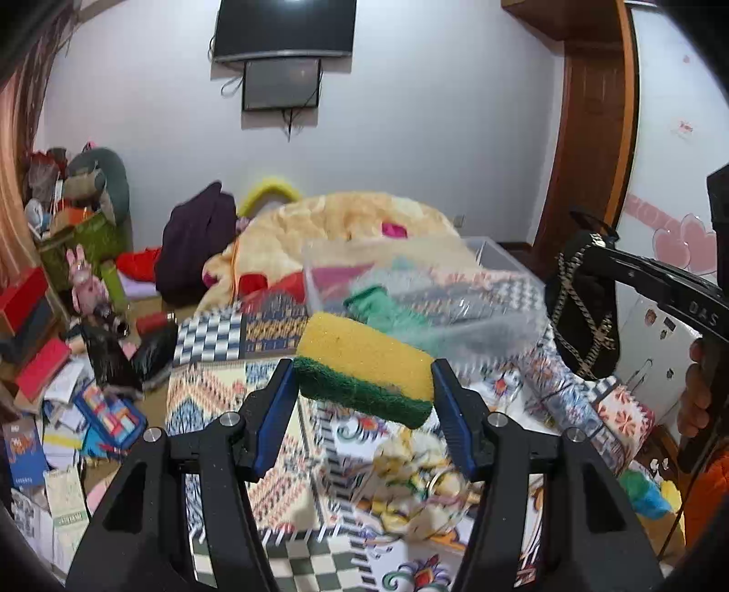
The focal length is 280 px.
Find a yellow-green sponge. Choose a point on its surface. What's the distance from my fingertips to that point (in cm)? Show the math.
Where the fingertips would meet: pixel (364, 367), depth ≈ 13.1 cm
Yellow-green sponge: pixel (350, 364), depth ≈ 11.0 cm
Forward = object depth - fingertip depth = 11.0 - 13.1 = -2.1 cm
Right of the fingertips ≈ -0.6 cm
Down from the fingertips ≈ -0.6 cm
Total distance = √(forward² + right² + down²) = √((-2.1)² + (-0.6)² + (-0.6)²) = 2.3 cm
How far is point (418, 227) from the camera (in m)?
0.873
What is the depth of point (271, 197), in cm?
144.4
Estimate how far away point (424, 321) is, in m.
0.291
